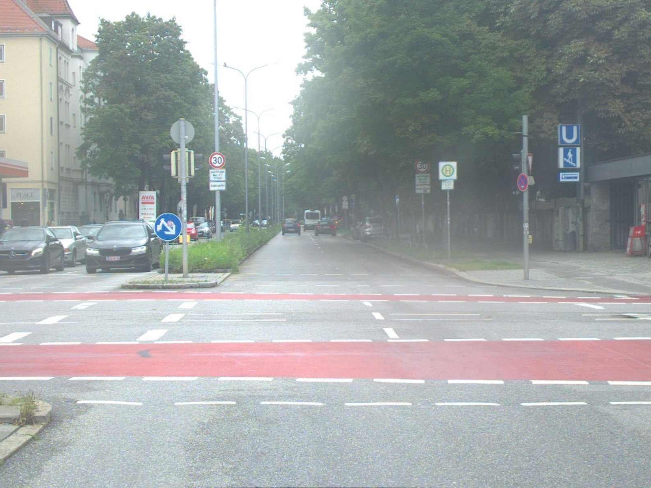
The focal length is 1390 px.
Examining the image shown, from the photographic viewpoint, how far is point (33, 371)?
13759mm

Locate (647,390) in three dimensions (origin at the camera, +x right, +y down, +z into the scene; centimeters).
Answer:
(285, 128, 1236)

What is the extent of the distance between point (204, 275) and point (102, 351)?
61.2 ft

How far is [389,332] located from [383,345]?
189 centimetres

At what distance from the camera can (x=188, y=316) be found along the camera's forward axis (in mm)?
21142

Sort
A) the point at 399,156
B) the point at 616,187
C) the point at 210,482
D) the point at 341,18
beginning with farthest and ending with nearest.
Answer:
the point at 341,18
the point at 399,156
the point at 616,187
the point at 210,482

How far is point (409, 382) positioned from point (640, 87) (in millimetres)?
36184

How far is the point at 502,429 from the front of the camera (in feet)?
33.4

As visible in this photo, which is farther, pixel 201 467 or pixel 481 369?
pixel 481 369

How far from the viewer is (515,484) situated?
801 cm

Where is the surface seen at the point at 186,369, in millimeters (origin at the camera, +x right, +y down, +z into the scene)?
(-1384, 1243, 13914)

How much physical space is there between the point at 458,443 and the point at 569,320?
428 inches

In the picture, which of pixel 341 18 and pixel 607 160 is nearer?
pixel 607 160

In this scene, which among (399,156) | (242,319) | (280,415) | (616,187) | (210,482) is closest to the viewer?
(210,482)

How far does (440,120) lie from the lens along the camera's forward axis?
47246 millimetres

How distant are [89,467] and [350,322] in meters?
11.6

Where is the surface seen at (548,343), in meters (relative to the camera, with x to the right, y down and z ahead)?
(2.69, 1.19, 16.85)

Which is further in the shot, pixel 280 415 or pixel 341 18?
pixel 341 18

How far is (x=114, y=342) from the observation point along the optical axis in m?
17.0

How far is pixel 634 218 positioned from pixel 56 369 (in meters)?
36.5

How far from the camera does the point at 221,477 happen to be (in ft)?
26.9

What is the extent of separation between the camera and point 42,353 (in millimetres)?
15691

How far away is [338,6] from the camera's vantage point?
244 feet
